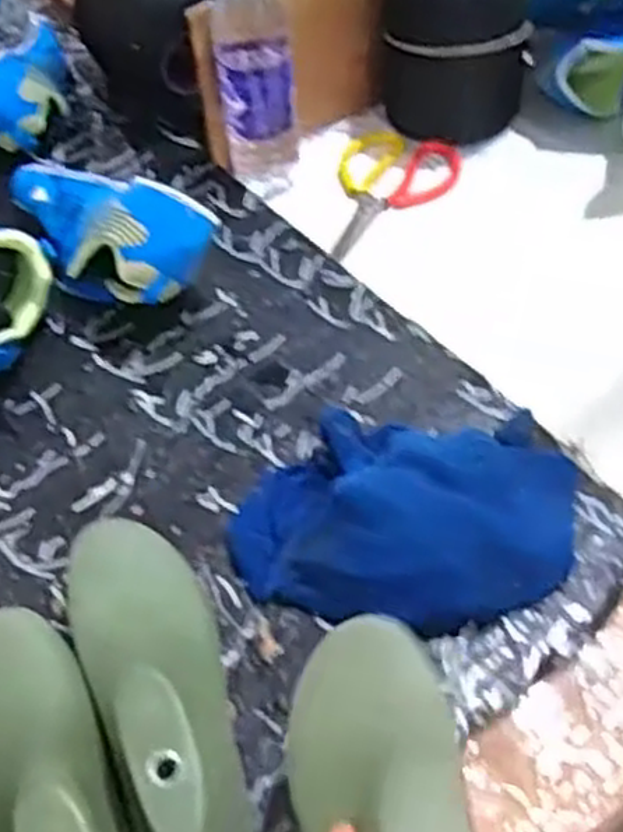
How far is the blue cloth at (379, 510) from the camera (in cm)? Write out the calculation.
Opposite edges: (228, 524), (575, 532)
Actual size across the line of sight ~ 22.3 cm
Size in the image = sqrt((575 - 228)**2 + (532 - 524)**2) = 347 px
Focal length ~ 980 px
Depth = focal length * actual size / size in the image = 980 * 22.3 / 347 = 63.0 cm
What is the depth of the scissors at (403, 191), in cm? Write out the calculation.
Opposite edges: (330, 253), (462, 167)
Actual size across the line of sight ~ 14.2 cm
Size in the image = sqrt((462 - 330)**2 + (253 - 167)**2) = 158 px
Depth = focal length * actual size / size in the image = 980 * 14.2 / 158 = 88.1 cm
